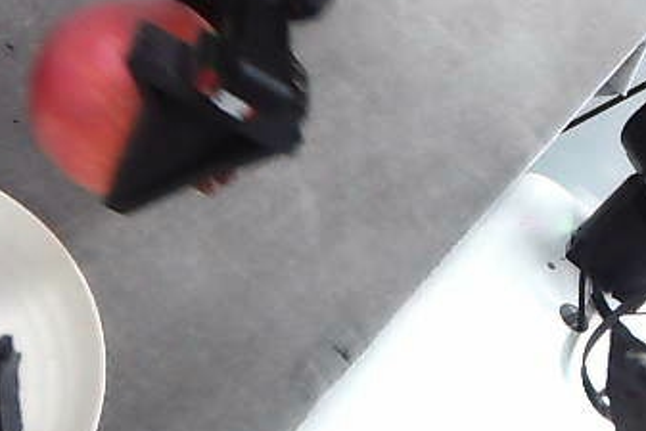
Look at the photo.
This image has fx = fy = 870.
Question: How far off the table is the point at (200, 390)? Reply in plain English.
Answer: It's 0 mm up.

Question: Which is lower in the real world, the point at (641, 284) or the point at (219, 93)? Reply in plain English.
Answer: It's the point at (641, 284).

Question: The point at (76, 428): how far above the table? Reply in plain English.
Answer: It's 19 mm up.

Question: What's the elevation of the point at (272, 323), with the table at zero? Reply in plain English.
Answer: It's 0 mm up.

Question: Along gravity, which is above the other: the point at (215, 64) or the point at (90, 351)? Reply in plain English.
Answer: It's the point at (215, 64).

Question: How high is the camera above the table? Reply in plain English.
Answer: The camera is at 358 mm.

